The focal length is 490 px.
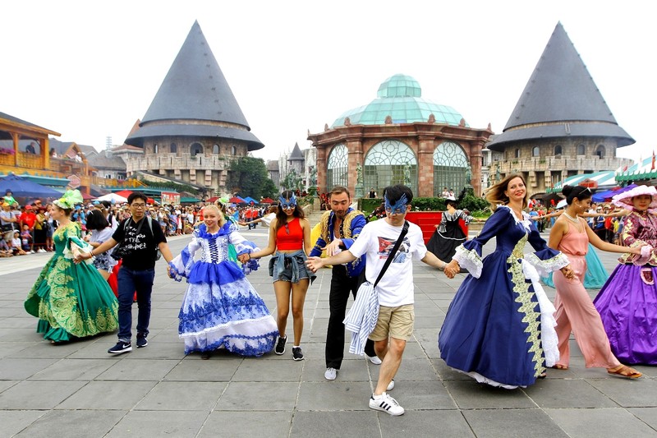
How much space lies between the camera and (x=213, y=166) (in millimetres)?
64000

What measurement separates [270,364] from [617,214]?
14.6 feet

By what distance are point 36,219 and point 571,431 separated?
698 inches

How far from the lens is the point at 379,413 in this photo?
3.74 meters

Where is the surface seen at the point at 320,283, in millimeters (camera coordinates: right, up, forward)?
(-162, -1347, 10227)

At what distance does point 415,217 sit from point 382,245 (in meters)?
11.1

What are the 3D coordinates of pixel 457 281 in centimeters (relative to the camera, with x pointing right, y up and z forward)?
(269, -130, 1030)

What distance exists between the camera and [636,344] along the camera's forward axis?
4883 millimetres

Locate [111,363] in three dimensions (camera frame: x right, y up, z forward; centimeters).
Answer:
(-219, -146, 497)

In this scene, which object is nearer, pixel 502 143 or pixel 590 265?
pixel 590 265

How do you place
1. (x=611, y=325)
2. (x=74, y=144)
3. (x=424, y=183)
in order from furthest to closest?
1. (x=74, y=144)
2. (x=424, y=183)
3. (x=611, y=325)

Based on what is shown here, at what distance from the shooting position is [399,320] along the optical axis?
3.82m

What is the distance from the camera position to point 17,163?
33750 mm

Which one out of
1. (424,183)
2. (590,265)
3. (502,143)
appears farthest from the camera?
(502,143)

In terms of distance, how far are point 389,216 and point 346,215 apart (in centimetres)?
90

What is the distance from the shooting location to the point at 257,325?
17.0 feet

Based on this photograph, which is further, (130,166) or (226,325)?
(130,166)

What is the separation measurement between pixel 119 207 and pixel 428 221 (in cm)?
1518

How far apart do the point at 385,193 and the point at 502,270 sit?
1.23 meters

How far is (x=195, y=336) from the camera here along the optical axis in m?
5.14

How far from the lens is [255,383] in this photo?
14.4 ft

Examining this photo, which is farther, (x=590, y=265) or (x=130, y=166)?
(x=130, y=166)

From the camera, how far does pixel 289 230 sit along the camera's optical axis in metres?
5.13
